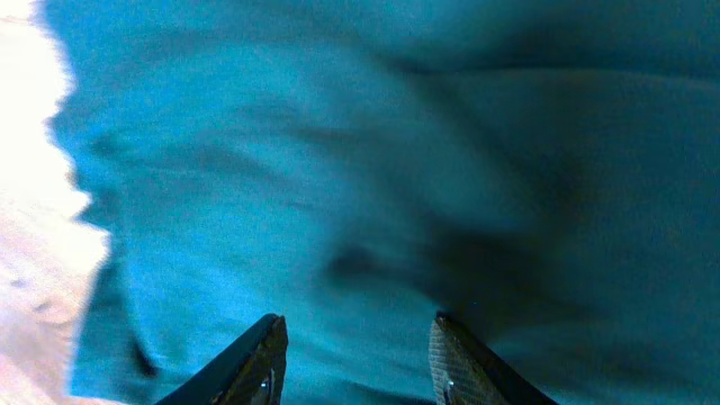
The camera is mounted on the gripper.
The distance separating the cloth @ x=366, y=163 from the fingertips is 2 inches.
